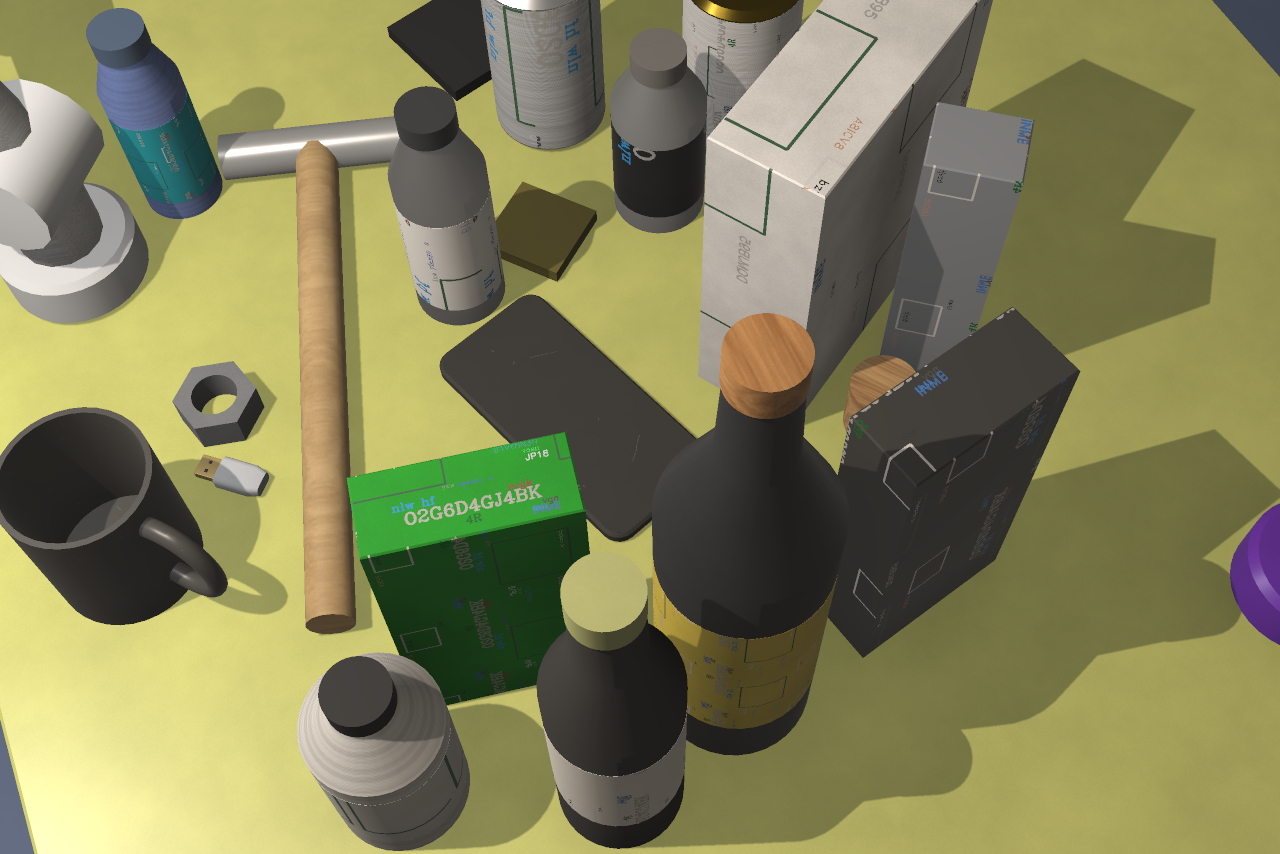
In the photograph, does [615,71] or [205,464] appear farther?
[615,71]

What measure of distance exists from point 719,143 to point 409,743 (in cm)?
28.7

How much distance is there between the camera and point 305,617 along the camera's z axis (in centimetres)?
75.1

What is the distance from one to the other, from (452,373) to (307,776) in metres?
0.228

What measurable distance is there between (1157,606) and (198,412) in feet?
1.654

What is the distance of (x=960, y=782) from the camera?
72.2 centimetres

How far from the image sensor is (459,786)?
2.289 feet

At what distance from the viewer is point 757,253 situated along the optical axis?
0.707 metres

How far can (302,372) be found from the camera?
81.6cm

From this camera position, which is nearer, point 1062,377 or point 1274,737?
point 1062,377

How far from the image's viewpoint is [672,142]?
815 millimetres

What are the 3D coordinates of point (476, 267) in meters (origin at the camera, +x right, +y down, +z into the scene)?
(-0.087, -0.085, 0.814)

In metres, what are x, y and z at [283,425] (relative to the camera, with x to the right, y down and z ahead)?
(-0.193, -0.001, 0.824)

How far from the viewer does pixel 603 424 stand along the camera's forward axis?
2.664 ft

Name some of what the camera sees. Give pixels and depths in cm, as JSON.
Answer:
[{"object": "tile", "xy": [447, 43], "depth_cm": 94.7}, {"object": "phone", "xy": [575, 395], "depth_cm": 82.1}]

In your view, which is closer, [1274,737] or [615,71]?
[1274,737]

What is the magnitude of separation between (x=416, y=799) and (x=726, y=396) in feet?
0.863

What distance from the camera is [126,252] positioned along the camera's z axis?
0.844 m
